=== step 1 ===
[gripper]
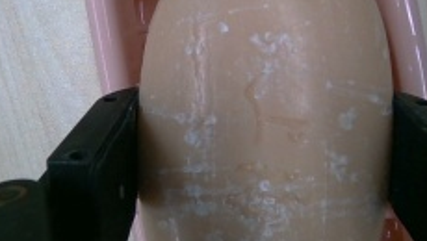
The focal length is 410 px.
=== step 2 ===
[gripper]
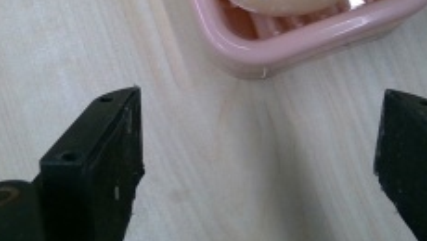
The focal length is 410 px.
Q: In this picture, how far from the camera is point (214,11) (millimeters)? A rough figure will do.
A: 132 mm.
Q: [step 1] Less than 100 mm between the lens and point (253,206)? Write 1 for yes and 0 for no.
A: 1
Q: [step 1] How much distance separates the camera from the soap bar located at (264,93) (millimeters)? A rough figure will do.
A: 74 mm.
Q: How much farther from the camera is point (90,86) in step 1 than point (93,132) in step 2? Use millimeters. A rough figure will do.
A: 63 mm.
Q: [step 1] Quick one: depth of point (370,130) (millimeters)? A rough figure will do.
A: 79 mm.
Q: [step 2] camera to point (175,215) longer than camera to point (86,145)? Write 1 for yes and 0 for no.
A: 1
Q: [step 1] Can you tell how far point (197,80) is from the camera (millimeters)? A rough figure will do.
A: 75 mm.
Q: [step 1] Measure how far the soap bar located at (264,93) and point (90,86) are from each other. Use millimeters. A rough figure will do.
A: 85 mm.
